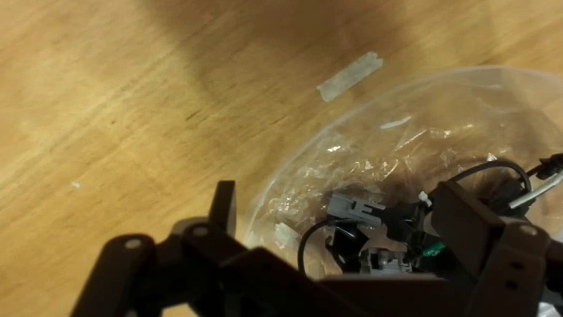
Operator: How much further away from here is the bag at [401, 123] than the surface at [383, 285]?
1. 3.3 cm
2. 7.3 cm
3. 34.9 cm
4. 15.9 cm
Robot: 4.
Operator: what depth is the surface at [406, 180] at
1. 27.7 cm
2. 75.1 cm
3. 45.6 cm
4. 16.8 cm
Robot: 1.
Operator: Please tell me the depth of the surface at [16, 224] as seen from the camera.
1. 25.7 cm
2. 13.3 cm
Robot: 1.
Operator: Could you work out the distance between the bag at [401, 123] and the surface at [477, 63]?
1. 1.8 cm
2. 3.2 cm
3. 10.4 cm
4. 5.8 cm
Robot: 4.
